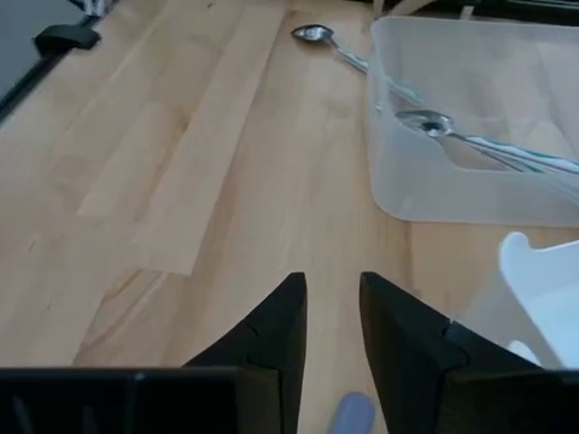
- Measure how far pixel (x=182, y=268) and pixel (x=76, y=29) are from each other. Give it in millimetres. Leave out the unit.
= 319
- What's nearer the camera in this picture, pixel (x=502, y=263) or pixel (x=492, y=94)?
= pixel (x=502, y=263)
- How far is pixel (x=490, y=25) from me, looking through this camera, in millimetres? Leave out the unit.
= 460
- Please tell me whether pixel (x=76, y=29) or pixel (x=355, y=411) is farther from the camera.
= pixel (x=76, y=29)
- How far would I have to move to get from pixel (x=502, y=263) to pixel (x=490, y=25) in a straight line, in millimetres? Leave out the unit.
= 421
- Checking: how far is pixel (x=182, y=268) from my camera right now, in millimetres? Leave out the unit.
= 247
